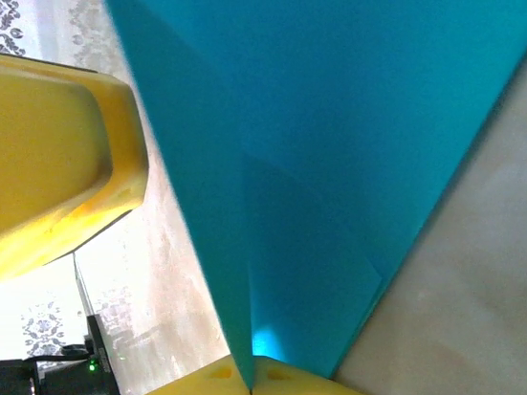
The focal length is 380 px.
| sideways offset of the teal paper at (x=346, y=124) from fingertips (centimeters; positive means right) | +1.5 |
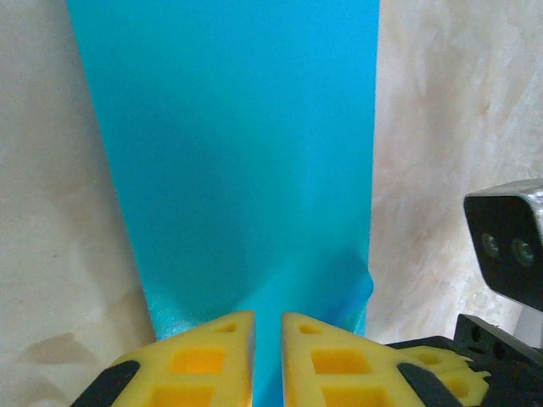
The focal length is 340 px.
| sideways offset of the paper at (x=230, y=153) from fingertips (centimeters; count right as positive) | -1.1 |
